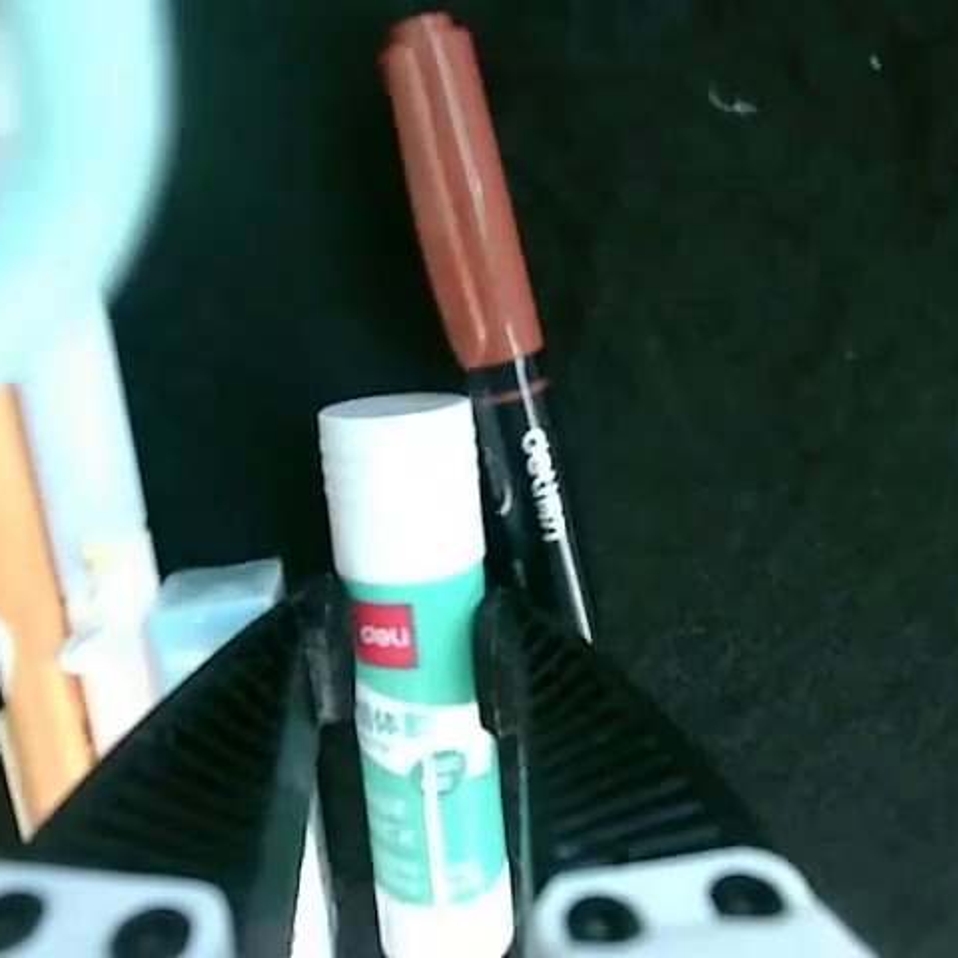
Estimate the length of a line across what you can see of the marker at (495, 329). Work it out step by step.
Actual span ~ 1.2 cm
Opposite edges: (450, 339), (538, 320)
Apparent span = sqrt((538 - 450)**2 + (339 - 320)**2) = 90 px
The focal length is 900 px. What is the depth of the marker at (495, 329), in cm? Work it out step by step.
Distance = focal length * actual span / apparent span = 900 * 1.2 / 90 = 12.0 cm
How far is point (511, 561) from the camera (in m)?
0.14
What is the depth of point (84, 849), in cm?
8.5
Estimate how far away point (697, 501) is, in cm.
13.6
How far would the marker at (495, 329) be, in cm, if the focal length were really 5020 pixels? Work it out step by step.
Distance = focal length * actual span / apparent span = 5020 * 1.2 / 90 = 66.9 cm
